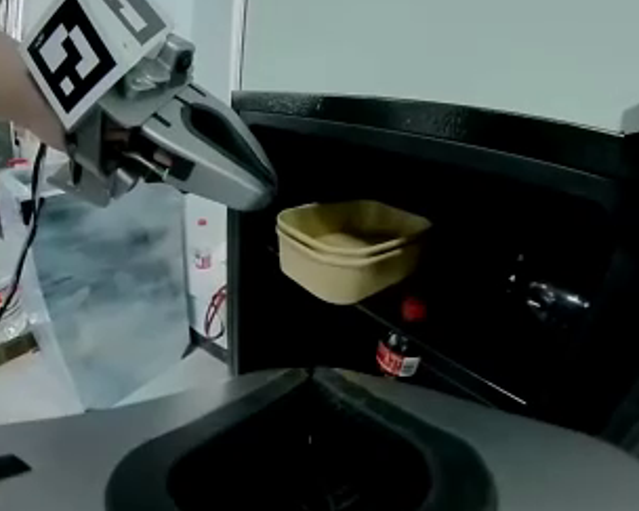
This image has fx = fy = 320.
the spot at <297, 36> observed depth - 94 cm
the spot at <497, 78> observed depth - 73 cm
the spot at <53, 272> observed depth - 74 cm
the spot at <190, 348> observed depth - 135 cm
